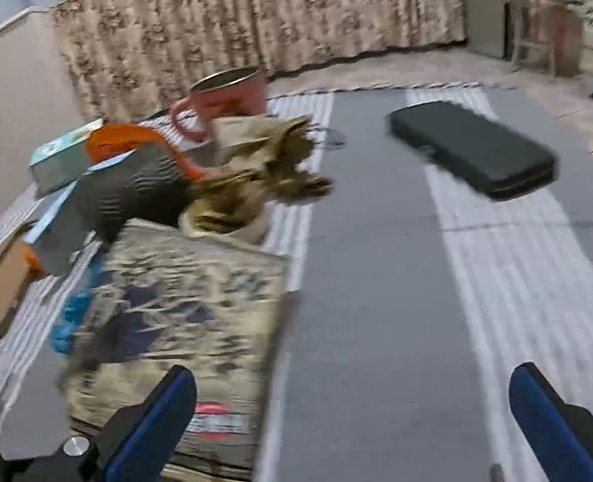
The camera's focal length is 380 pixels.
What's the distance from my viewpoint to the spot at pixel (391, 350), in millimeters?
In this image, the depth of the spot at pixel (391, 350) is roughly 167 millimeters.
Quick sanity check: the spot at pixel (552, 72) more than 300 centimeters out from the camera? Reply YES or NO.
NO
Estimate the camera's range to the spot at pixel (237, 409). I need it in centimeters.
Seen from the camera, the spot at pixel (237, 409) lies at a depth of 13.7 centimeters.
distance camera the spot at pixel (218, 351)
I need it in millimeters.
Along the camera's viewing axis, the spot at pixel (218, 351) is 155 millimeters out.
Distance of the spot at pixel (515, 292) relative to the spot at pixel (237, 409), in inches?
The spot at pixel (237, 409) and the spot at pixel (515, 292) are 5.8 inches apart.
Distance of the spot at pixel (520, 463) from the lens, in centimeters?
The distance from the camera to the spot at pixel (520, 463) is 10.9 centimeters.
